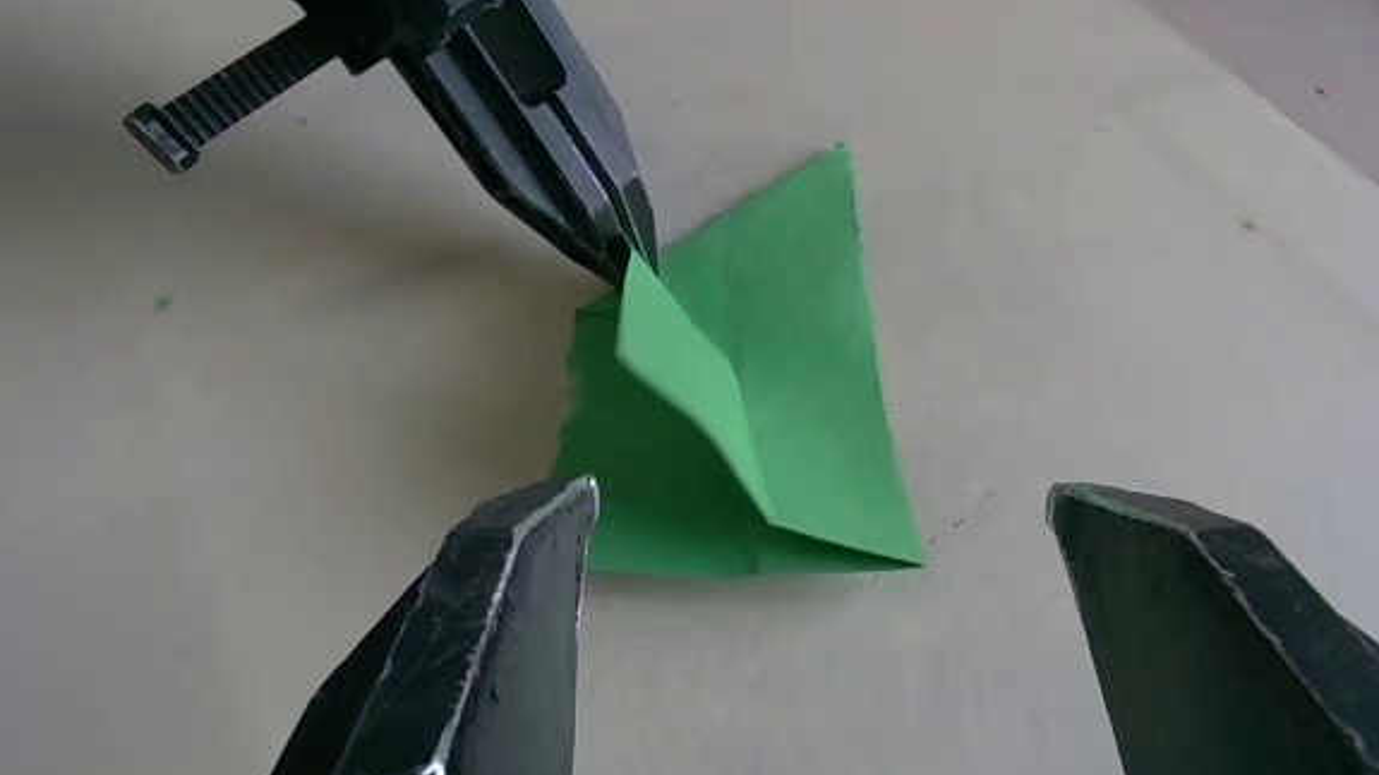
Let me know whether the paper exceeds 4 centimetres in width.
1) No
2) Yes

2

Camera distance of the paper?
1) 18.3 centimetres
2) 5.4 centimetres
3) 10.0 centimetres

1

